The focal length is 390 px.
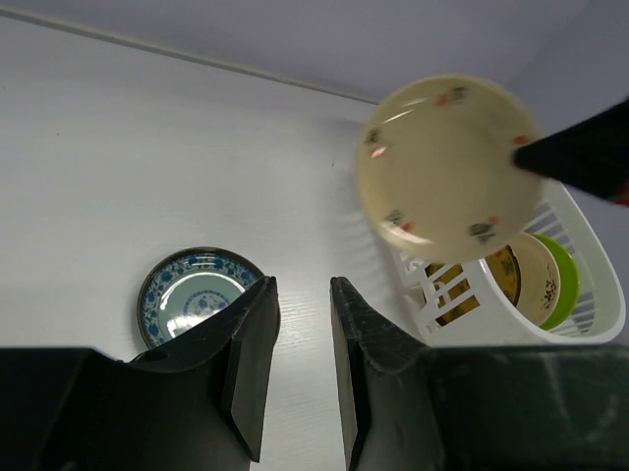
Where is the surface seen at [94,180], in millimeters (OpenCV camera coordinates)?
(-254, -70, 435)

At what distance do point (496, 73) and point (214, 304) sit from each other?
2.771ft

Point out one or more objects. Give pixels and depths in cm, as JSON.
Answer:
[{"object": "lime green plate", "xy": [568, 280], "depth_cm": 52.8}, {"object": "mustard-brown plate", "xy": [507, 274], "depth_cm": 48.8}, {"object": "tan plate", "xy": [543, 280], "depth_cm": 51.3}, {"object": "rack", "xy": [599, 295], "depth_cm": 56.0}]

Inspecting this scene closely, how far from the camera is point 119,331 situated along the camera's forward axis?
0.365m

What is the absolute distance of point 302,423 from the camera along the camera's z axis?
398mm

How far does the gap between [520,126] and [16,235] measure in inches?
18.24

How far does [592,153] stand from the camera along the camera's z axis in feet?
0.867

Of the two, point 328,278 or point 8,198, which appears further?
point 328,278

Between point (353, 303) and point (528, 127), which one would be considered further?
point (528, 127)

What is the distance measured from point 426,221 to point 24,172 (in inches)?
16.30

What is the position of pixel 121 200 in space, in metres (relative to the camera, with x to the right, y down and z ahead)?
(-0.224, -0.046, 0.437)

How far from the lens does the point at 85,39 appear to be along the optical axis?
548 millimetres

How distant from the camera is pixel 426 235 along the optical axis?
1.047 ft

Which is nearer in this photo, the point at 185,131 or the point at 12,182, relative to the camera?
the point at 12,182

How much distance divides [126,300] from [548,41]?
0.977 meters

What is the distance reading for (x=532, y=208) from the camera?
0.299m

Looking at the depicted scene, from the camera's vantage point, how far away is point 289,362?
428mm

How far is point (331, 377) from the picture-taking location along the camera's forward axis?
0.442m
